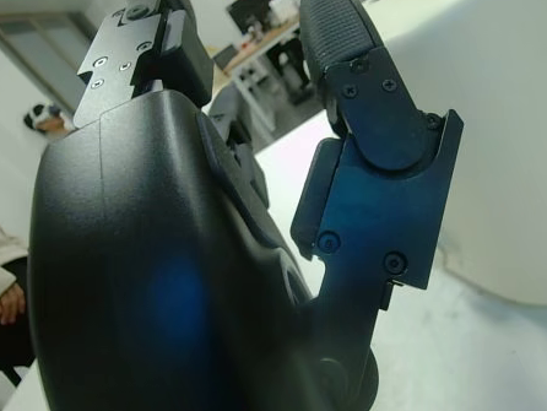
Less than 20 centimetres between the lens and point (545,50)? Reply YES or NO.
YES.
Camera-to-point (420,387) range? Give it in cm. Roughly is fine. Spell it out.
Seventeen centimetres.
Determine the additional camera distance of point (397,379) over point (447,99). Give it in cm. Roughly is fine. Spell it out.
Seven centimetres.
